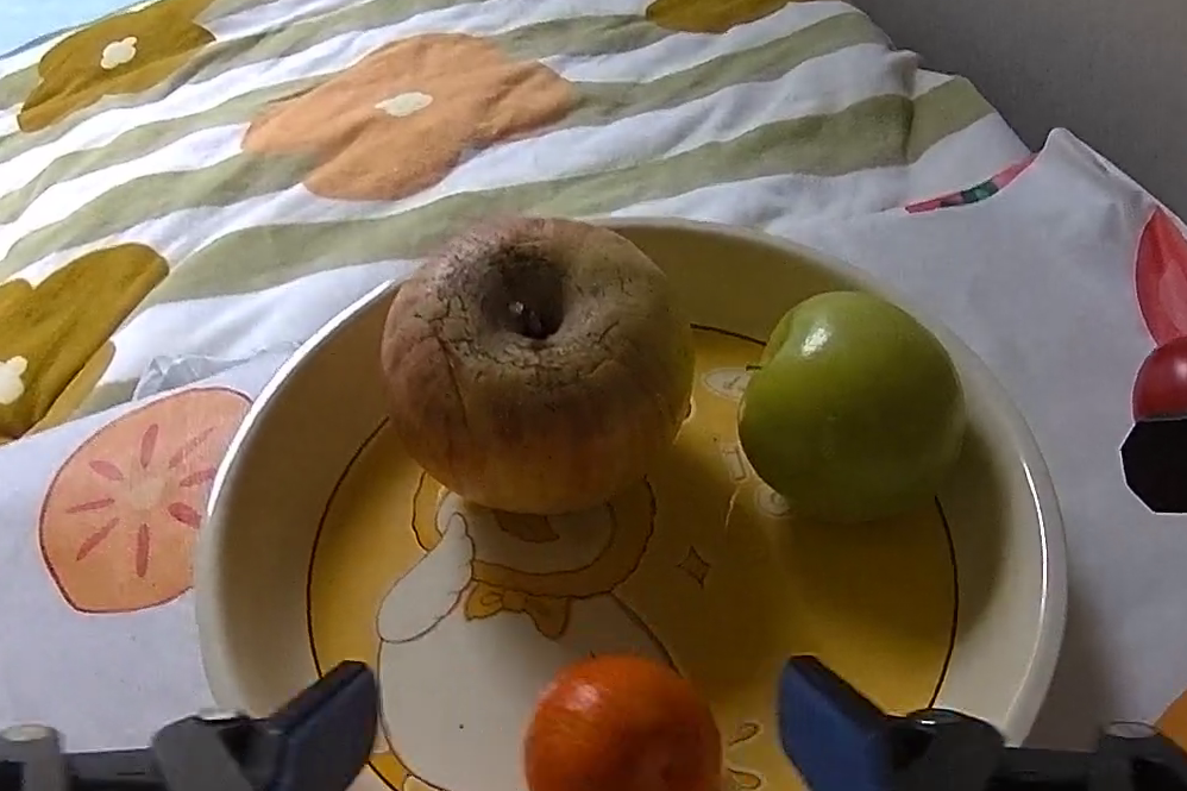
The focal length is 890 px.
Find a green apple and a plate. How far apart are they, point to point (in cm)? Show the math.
Green apple: pixel (853, 395), depth ≈ 19.2 cm
Plate: pixel (331, 551), depth ≈ 22.5 cm
Difference across the image ≈ 13.2 cm
Depth difference = 22.5 - 19.2 = 3.3 cm
Straight-line distance = sqrt(difference across the image^2 + depth difference^2) = sqrt(13.2^2 + 3.3^2) = 13.6 cm
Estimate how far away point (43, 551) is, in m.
0.24
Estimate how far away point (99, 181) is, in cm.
71.4
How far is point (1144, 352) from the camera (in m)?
0.26
